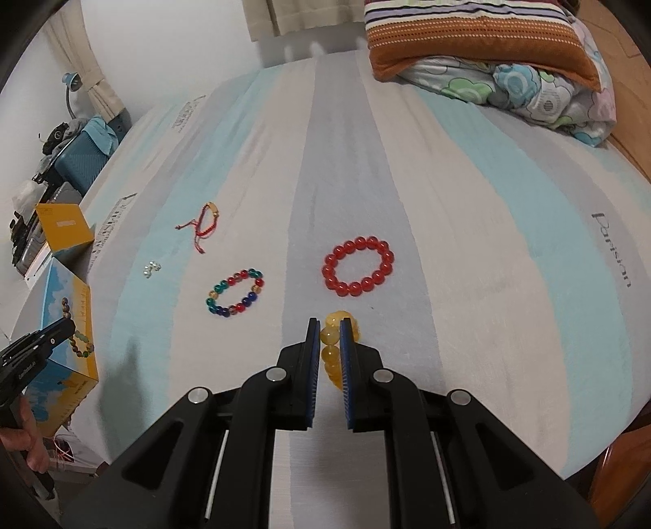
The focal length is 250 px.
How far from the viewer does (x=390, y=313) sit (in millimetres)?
238

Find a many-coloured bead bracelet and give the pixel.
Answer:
(235, 292)

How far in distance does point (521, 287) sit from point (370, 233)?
19.2cm

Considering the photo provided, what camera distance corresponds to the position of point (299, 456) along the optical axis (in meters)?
0.176

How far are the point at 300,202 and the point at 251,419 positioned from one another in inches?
12.50

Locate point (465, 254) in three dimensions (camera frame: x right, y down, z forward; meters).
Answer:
(0.151, -0.013, 0.256)

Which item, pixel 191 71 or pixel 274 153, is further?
pixel 191 71

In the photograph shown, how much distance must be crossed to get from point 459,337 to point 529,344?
0.084m

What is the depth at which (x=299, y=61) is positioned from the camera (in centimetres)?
77.0

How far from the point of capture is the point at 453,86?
0.496m

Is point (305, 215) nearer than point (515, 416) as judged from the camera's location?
No

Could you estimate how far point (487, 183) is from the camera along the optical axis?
0.312m

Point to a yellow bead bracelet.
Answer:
(332,346)

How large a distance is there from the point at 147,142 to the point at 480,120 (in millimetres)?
1112

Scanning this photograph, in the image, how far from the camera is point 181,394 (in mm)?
217

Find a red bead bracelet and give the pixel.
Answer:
(358, 267)

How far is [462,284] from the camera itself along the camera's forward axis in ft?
0.784

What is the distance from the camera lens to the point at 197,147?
0.545 meters

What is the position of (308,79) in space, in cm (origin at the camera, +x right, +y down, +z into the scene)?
(-7.8, -61.0, 65.9)
